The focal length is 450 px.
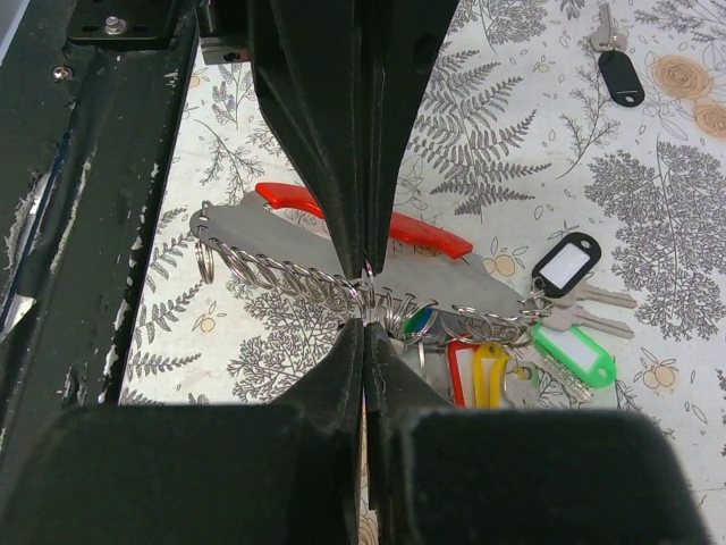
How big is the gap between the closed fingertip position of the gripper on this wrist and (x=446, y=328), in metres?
0.051

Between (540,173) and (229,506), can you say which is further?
(540,173)

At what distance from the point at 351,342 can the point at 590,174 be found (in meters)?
0.216

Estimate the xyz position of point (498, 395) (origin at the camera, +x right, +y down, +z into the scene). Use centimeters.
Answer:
(6.1, 5.5, 20.7)

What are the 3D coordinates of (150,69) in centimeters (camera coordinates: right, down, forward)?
(-14.7, -14.1, 29.9)

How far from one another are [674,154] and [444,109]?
145mm

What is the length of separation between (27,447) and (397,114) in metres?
0.222

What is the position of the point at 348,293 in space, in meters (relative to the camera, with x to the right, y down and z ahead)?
(-0.007, 0.006, 0.173)

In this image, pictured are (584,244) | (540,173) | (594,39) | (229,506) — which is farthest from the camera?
(594,39)

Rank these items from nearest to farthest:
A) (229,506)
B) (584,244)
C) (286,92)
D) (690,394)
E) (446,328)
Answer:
(229,506), (286,92), (446,328), (690,394), (584,244)

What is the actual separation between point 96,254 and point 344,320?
143mm

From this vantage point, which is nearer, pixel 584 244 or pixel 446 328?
pixel 446 328

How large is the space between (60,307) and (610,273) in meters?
0.294

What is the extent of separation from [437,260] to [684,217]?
0.162 meters

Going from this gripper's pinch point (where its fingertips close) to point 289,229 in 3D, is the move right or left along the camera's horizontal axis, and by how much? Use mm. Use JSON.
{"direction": "left", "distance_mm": 32}

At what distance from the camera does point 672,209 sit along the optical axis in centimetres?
25.6

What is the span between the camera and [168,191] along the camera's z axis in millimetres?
261

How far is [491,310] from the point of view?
0.610ft

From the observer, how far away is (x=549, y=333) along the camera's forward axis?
0.225 meters

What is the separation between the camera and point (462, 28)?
0.317m

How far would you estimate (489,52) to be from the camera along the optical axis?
307 millimetres

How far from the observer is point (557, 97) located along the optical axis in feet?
0.953

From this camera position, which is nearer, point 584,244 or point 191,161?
point 584,244

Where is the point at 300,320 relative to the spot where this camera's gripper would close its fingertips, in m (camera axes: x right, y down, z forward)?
(-0.034, 0.004, 0.079)

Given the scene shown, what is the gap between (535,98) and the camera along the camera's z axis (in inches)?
11.42

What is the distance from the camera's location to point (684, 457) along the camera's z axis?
202 millimetres

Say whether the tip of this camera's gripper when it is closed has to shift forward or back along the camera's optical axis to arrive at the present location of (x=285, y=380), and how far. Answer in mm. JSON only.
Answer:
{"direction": "forward", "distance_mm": 68}
